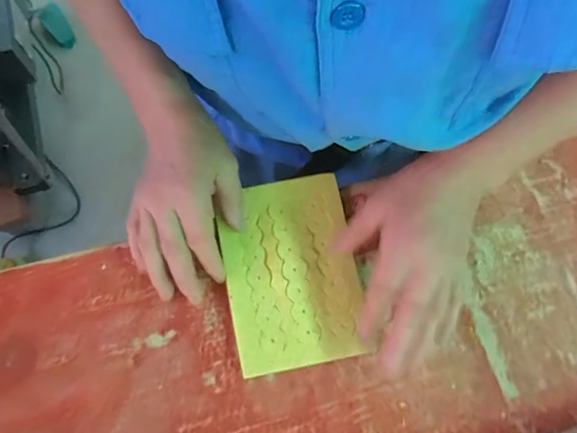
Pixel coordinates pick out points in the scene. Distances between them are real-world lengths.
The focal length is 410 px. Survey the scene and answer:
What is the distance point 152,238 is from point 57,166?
1.082m

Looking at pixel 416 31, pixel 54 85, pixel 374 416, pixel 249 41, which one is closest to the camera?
pixel 416 31

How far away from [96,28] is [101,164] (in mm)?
1167

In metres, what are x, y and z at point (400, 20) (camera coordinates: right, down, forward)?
(0.054, -0.095, 0.209)

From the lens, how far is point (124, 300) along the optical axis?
13.55 inches

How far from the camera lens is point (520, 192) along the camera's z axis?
0.422 metres

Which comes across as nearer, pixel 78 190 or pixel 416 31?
pixel 416 31

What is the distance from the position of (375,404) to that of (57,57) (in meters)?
1.407

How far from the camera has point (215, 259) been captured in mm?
336

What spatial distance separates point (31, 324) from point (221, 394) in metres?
0.172

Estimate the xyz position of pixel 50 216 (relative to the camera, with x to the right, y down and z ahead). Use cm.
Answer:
(-71.4, 0.0, 115.7)

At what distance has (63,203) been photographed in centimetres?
120.7

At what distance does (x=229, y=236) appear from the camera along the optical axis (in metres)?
0.363

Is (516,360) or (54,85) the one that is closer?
(516,360)

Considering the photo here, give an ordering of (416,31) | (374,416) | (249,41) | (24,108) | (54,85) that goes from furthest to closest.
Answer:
(54,85)
(24,108)
(374,416)
(249,41)
(416,31)

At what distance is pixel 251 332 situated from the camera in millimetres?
347

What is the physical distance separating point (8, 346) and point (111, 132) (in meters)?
1.301

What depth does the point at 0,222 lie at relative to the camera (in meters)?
0.983

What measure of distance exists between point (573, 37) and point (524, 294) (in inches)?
10.12

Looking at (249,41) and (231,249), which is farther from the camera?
(231,249)

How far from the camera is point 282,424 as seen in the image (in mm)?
341

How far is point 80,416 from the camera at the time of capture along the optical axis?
319mm

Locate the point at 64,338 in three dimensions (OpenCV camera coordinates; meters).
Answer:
(-0.190, 0.103, 0.329)
